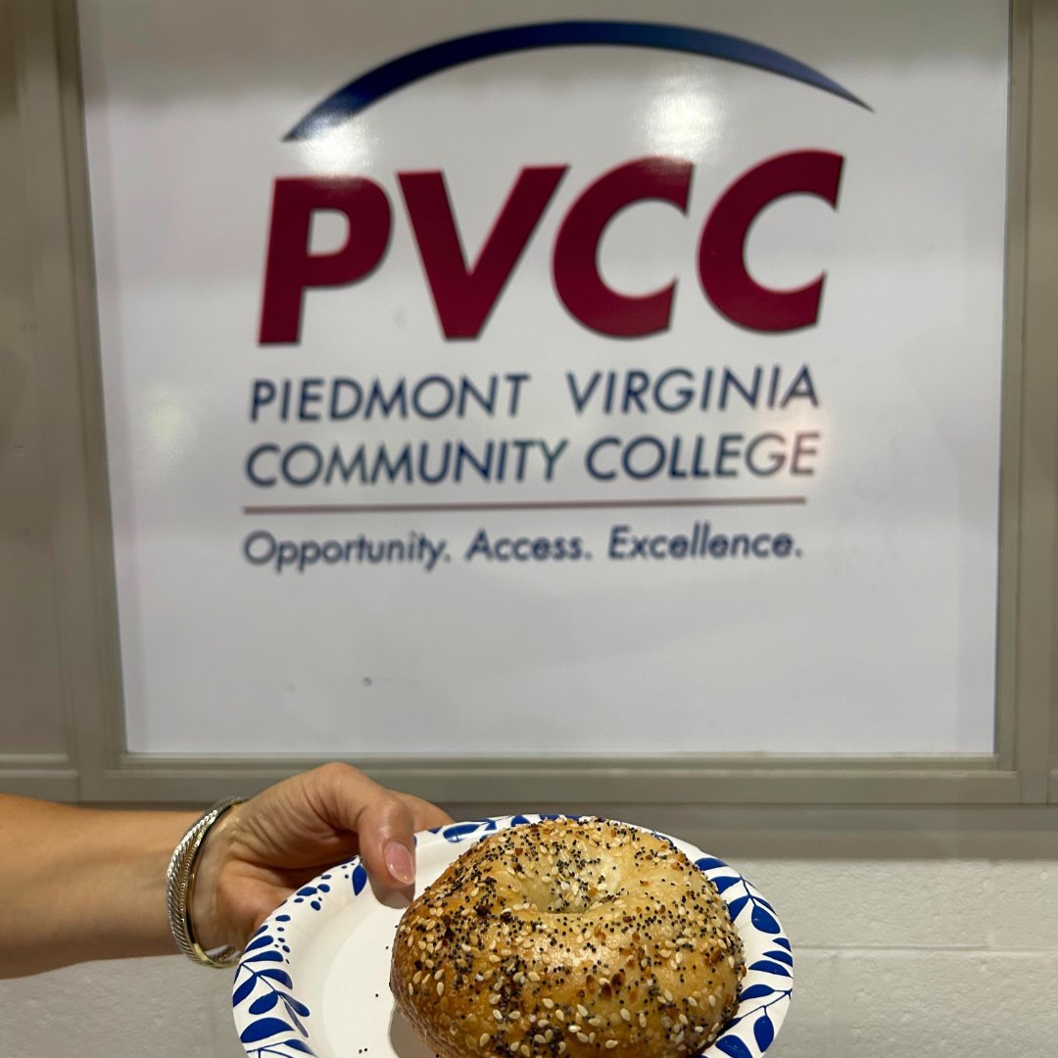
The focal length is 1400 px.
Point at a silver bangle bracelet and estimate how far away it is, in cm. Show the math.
Position in the image: (186, 889)
Edges: (193, 962), (214, 805)
Span in the image = sqrt((214 - 193)^2 + (962 - 805)^2) = 158 px
Physical span: about 5.8 cm
Depth = focal length * physical span / span in the image = 1400 * 5.8 / 158 = 51.4 cm
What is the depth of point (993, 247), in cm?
59.4
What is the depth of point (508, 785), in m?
0.63
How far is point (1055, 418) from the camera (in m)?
0.60
